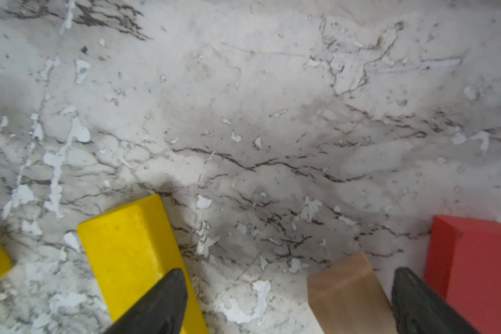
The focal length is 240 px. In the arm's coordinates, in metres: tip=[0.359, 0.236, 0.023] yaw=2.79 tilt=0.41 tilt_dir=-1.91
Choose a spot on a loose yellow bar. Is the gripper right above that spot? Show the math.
Loose yellow bar: at (139, 261)
Spot straight below the gripper: (284, 263)
Offset right in the picture ≈ -0.057 m
Offset up in the picture ≈ 0.008 m
Picture right, in the arm's axes = (cos(yaw), sin(yaw)) = (cos(2.79), sin(2.79)) = (-0.939, 0.344)
Picture up, in the arm's axes = (-sin(yaw), cos(yaw)) = (-0.344, -0.939)
Move = offset right × picture right + offset up × picture up = -0.057 × (-0.939, 0.344) + 0.008 × (-0.344, -0.939) = (0.051, -0.027) m
New position = tip + move = (0.359, 0.236) + (0.051, -0.027) = (0.410, 0.209) m
Length of the move = √(0.051² + (-0.027)²) = 0.058 m
Lined up (within 0.02 m)? 0.058 ≥ 0.02, so no
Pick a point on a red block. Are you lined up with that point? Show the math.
Red block: at (475, 269)
Spot straight below the gripper: (284, 263)
Offset right in the picture ≈ 0.075 m
Offset up in the picture ≈ 0.006 m (measured in the arm's xy plane; from this camera angle, the point appears below the landing spot)
Picture right, in the arm's axes = (cos(yaw), sin(yaw)) = (cos(2.79), sin(2.79)) = (-0.939, 0.344)
Picture up, in the arm's axes = (-sin(yaw), cos(yaw)) = (-0.344, -0.939)
Move = offset right × picture right + offset up × picture up = 0.075 × (-0.939, 0.344) + 0.006 × (-0.344, -0.939) = (-0.072, 0.020) m
New position = tip + move = (0.359, 0.236) + (-0.072, 0.020) = (0.287, 0.256) m
Length of the move = √((-0.072)² + 0.020²) = 0.075 m
Lined up (within 0.02 m)? 0.075 ≥ 0.02, so no
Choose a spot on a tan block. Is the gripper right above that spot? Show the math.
Tan block: at (350, 298)
Spot straight below the gripper: (284, 263)
Offset right in the picture ≈ 0.027 m
Offset up in the picture ≈ -0.006 m
Picture right, in the arm's axes = (cos(yaw), sin(yaw)) = (cos(2.79), sin(2.79)) = (-0.939, 0.344)
Picture up, in the arm's axes = (-sin(yaw), cos(yaw)) = (-0.344, -0.939)
Move = offset right × picture right + offset up × picture up = 0.027 × (-0.939, 0.344) + (-0.006) × (-0.344, -0.939) = (-0.023, 0.015) m
New position = tip + move = (0.359, 0.236) + (-0.023, 0.015) = (0.336, 0.251) m
Length of the move = √((-0.023)² + 0.015²) = 0.027 m
Lined up (within 0.02 m)? 0.027 ≥ 0.02, so no
